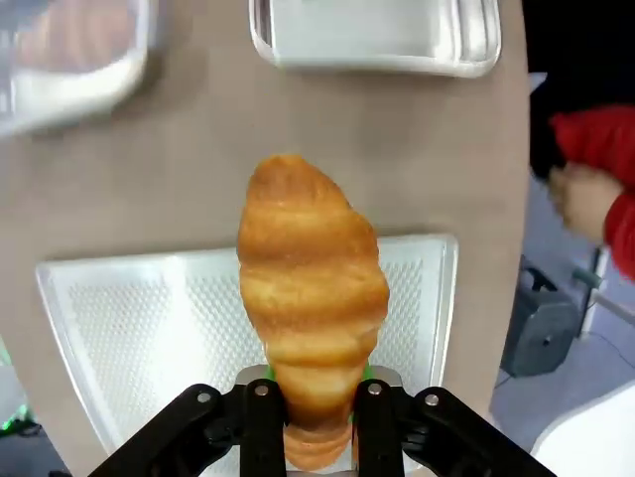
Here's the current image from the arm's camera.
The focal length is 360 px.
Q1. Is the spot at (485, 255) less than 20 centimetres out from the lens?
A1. No

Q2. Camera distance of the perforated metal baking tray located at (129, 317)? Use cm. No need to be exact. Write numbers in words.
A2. Thirty-one centimetres

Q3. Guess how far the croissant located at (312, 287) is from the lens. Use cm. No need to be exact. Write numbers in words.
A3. Ten centimetres

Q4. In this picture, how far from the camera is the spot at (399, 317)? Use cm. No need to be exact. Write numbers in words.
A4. Thirty-four centimetres

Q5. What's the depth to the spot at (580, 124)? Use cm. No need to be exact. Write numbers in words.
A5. Thirty-five centimetres

